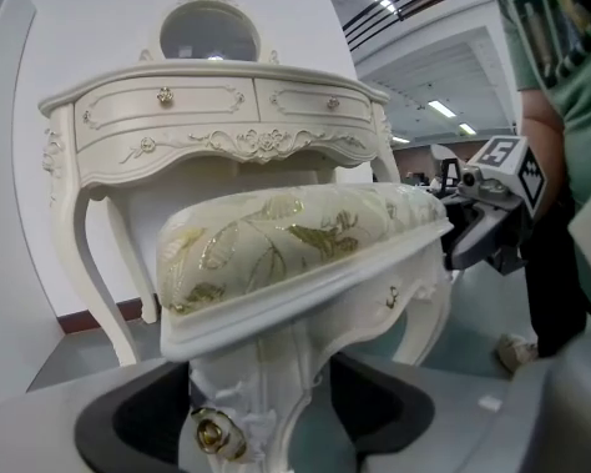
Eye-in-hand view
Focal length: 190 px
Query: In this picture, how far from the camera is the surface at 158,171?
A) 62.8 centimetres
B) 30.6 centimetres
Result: B) 30.6 centimetres
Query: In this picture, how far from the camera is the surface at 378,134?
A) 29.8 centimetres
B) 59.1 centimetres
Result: B) 59.1 centimetres
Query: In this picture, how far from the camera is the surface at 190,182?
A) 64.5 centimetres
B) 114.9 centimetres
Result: A) 64.5 centimetres
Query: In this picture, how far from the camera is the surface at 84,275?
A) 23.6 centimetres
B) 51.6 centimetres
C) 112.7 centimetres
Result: A) 23.6 centimetres
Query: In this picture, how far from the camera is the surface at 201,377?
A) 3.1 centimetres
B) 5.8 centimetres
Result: B) 5.8 centimetres
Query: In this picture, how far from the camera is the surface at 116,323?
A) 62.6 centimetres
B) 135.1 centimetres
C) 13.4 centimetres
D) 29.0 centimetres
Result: D) 29.0 centimetres
